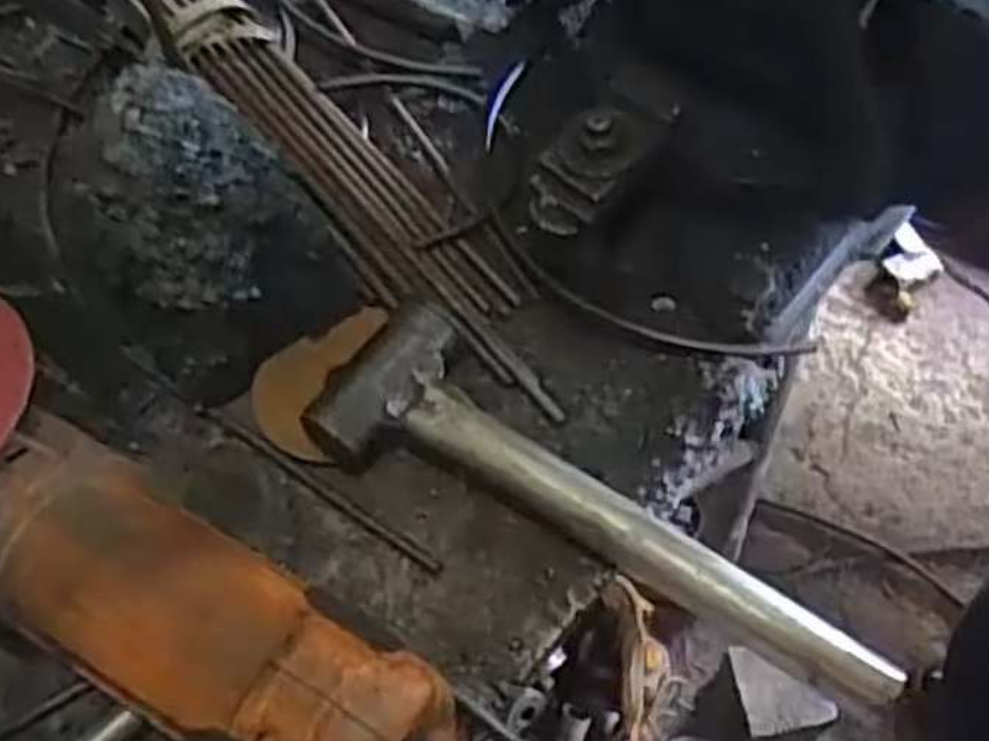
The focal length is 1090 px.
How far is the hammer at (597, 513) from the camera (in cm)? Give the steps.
Edges: (386, 322), (879, 704)
Physical size across the view ≈ 24.3 cm
Apparent size = √((879 - 386)² + (704 - 322)²) = 624 px
Distance from the camera = focal length · physical size / apparent size = 1090 · 24.3 / 624 = 42.4 cm
